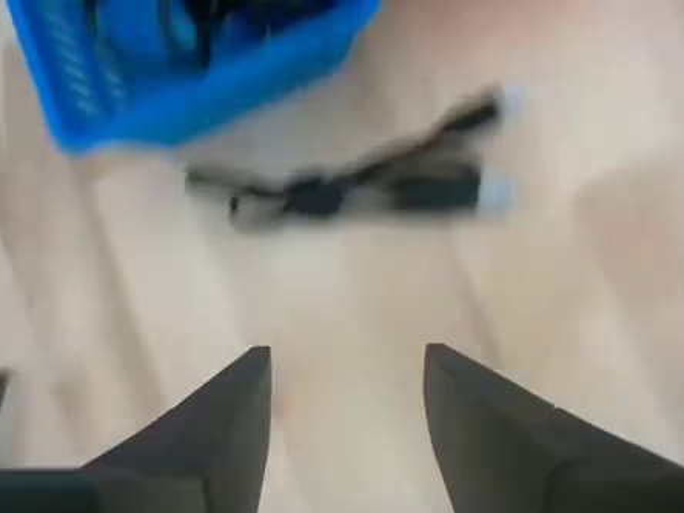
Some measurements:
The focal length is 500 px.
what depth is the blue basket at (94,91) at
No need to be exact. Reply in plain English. About 19 cm.
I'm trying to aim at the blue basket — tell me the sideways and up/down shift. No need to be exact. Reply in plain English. Move 9 cm left and 6 cm up.
